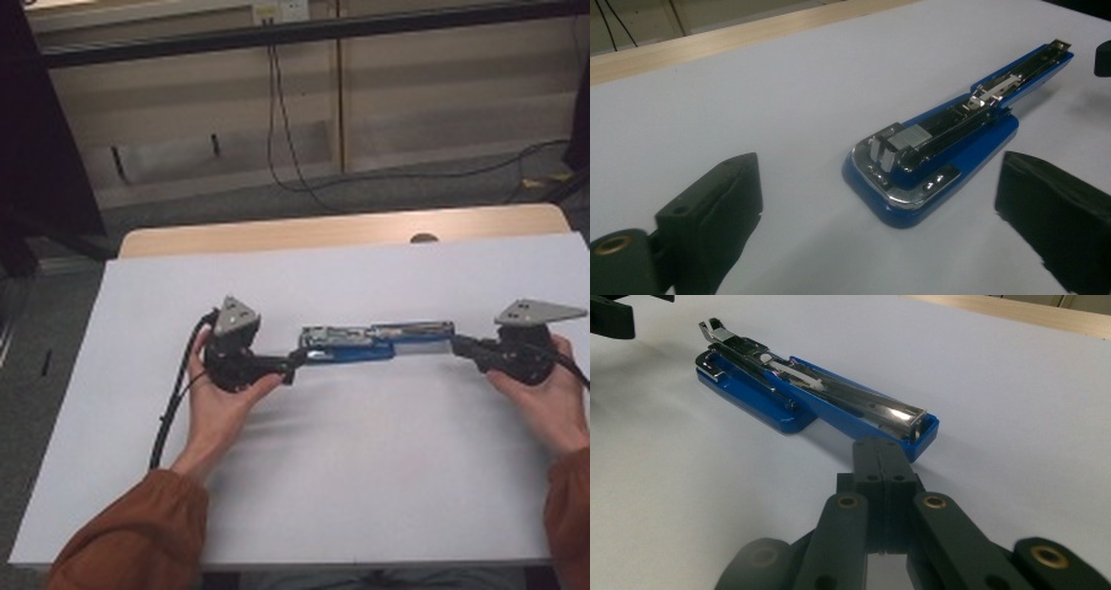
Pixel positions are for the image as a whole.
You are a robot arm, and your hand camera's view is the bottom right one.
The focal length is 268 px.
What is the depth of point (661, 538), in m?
0.136
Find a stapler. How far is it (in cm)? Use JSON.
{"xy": [816, 399], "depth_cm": 14.9}
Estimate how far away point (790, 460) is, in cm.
16.2
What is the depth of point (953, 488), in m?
0.138
